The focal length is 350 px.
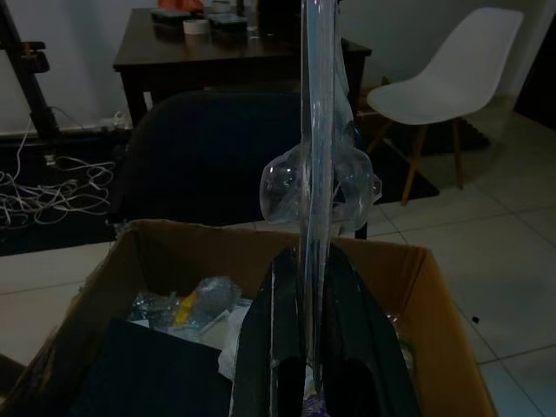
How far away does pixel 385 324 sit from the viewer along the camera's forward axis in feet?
0.247

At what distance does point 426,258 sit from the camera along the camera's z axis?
508mm

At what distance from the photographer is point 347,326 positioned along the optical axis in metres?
0.072

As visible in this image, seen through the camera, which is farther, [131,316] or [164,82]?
[164,82]

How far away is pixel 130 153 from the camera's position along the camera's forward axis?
1.995ft

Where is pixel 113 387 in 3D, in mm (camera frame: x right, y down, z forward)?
(-185, 206, 403)

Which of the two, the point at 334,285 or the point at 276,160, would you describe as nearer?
the point at 334,285

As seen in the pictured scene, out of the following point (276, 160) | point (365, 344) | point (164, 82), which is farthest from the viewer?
point (164, 82)

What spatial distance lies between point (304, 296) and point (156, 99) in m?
1.089

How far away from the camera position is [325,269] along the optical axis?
86 mm

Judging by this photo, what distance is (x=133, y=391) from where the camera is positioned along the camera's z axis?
411 millimetres

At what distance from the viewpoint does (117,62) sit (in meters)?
0.868

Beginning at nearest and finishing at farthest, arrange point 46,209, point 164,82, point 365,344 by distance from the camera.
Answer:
point 365,344 → point 164,82 → point 46,209

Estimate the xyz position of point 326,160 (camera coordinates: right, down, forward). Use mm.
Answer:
(11, -10, 80)

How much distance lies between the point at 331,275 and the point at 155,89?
3.064ft

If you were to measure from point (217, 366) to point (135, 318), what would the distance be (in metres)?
0.165

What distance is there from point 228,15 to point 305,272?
1.291m

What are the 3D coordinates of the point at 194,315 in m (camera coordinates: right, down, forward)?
(-0.129, 0.173, 0.556)

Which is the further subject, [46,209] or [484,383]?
[46,209]

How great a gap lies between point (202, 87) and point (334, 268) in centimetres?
92.8

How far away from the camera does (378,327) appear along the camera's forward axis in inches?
2.94

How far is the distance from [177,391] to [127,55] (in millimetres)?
835

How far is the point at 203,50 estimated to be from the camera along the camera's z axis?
97.0 centimetres
